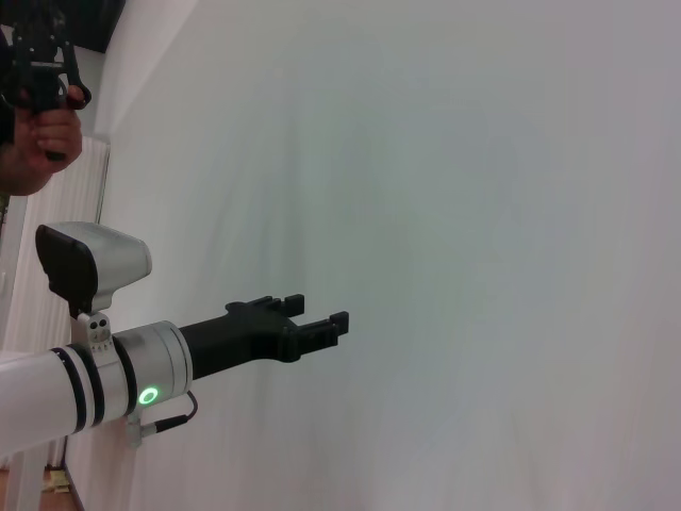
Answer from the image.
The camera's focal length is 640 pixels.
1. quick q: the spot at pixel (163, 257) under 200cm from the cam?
yep
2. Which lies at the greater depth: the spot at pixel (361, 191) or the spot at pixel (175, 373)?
spot at pixel (361, 191)
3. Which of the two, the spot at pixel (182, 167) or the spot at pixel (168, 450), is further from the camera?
spot at pixel (182, 167)
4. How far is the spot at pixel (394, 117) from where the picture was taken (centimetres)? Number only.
74.5
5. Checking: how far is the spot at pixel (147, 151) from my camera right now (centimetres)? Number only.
160.7
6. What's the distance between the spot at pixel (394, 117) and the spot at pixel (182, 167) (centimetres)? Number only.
73.2
